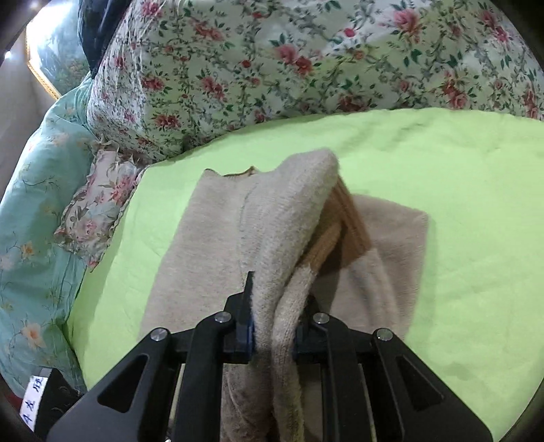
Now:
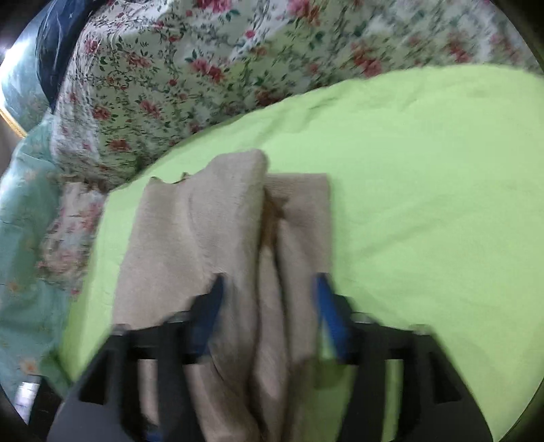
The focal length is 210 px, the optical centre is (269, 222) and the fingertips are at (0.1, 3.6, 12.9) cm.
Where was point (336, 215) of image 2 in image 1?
[427, 255]
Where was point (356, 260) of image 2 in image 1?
[439, 303]
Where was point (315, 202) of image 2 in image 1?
[413, 241]
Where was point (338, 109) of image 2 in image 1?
[426, 137]
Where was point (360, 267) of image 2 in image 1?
[442, 310]
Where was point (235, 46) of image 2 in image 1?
[331, 41]
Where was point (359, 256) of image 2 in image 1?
[442, 300]
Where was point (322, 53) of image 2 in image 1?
[415, 72]
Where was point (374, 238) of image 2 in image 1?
[458, 285]
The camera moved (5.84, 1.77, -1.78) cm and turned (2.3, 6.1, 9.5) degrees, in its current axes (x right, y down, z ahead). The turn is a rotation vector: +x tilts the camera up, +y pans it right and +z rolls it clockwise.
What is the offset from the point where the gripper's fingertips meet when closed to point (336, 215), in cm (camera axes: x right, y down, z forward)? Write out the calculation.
In image 1: (427, 255)
Lens distortion: too large to triangulate
Depth ≈ 16.4 cm
Right of the camera ≈ 5.4 cm
Down from the camera ≈ -0.6 cm
From the fingertips = (right, down, depth) − fingertips = (5.4, -0.6, 16.4) − (0.1, 3.6, 12.9) = (5.3, -4.2, 3.5) cm
Between the fingers? no
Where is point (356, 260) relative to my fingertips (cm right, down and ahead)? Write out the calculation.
In image 1: (439, 303)
Lens distortion: too large to triangulate
Depth ≈ 14.0 cm
Right of the camera ≈ 6.2 cm
Down from the camera ≈ 2.8 cm
From the fingertips = (right, down, depth) − fingertips = (6.2, 2.8, 14.0) − (0.1, 3.6, 12.9) = (6.1, -0.8, 1.1) cm
Between the fingers? no
